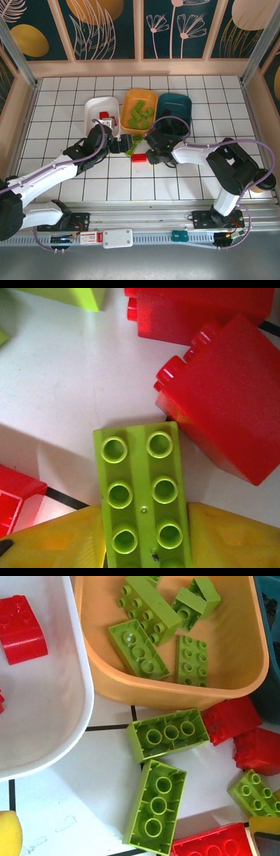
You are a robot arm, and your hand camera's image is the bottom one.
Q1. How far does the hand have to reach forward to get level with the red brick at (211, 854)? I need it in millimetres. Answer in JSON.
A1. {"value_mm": 82}

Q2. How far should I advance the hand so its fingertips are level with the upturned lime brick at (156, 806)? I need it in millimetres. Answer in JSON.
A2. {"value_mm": 101}

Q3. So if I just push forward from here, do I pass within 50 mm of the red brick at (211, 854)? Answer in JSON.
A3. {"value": false}

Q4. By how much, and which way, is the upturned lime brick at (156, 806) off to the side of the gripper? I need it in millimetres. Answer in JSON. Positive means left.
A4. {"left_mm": 5}

